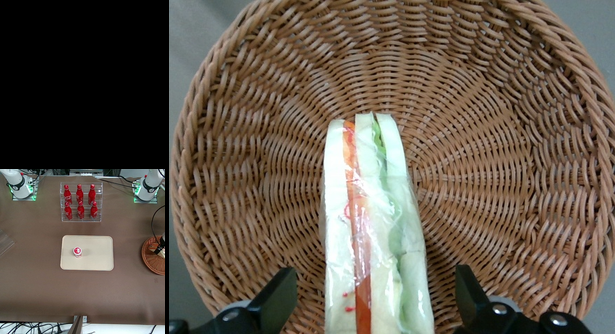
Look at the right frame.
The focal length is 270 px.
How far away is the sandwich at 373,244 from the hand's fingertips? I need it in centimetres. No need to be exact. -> 4
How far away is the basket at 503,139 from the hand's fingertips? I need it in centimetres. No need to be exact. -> 13
